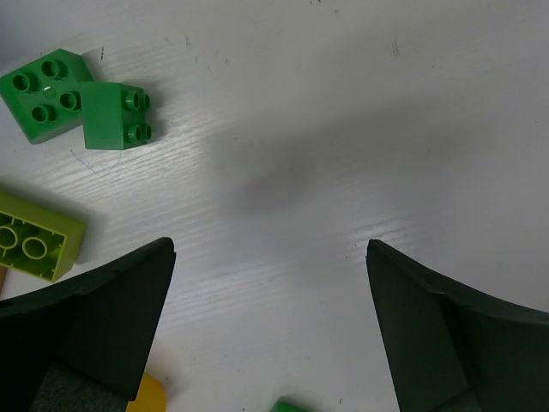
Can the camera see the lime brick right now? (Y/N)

Y

